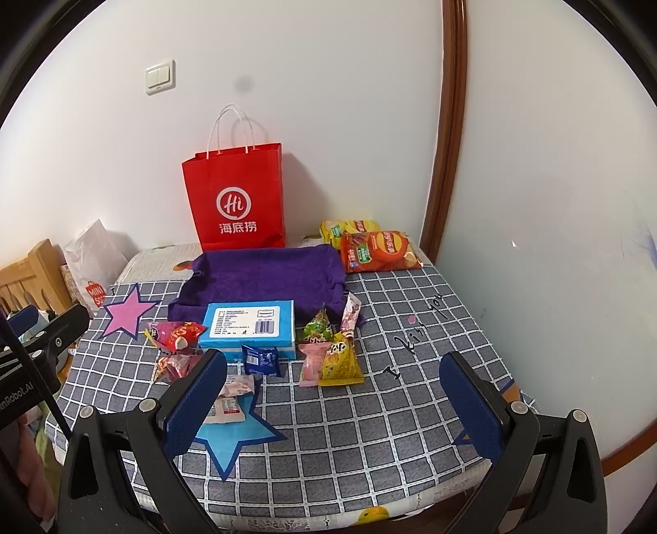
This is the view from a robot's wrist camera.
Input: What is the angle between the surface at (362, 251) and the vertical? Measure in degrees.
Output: 55
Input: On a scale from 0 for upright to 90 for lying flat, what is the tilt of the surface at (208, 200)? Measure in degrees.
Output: 4
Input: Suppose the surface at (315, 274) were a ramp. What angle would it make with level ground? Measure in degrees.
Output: 6
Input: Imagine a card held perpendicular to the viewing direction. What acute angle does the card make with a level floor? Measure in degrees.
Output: 55
